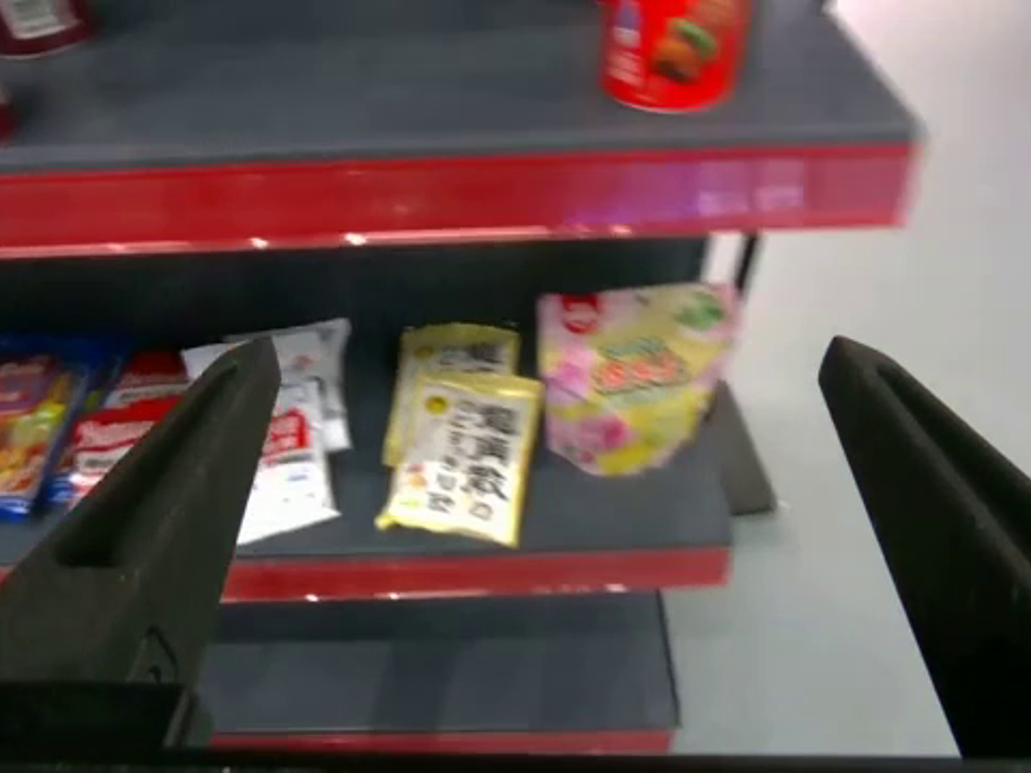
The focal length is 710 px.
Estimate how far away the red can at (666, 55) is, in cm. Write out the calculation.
Physical size ≈ 6.7 cm
Endpoints: (604, 55), (742, 55)
Size in the image = 742 − 604 = 138 px
Distance = focal length × physical size ÷ size in the image = 710 × 6.7 ÷ 138 = 34.5 cm
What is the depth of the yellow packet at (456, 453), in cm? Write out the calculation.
Physical size ≈ 12.3 cm
Endpoints: (409, 445), (529, 466)
Size in the image = √((529 − 409)² + (466 − 445)²) = 122 px
Distance = focal length × physical size ÷ size in the image = 710 × 12.3 ÷ 122 = 71.6 cm
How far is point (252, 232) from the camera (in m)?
0.35
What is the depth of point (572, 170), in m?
0.34
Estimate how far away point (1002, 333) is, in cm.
149.9
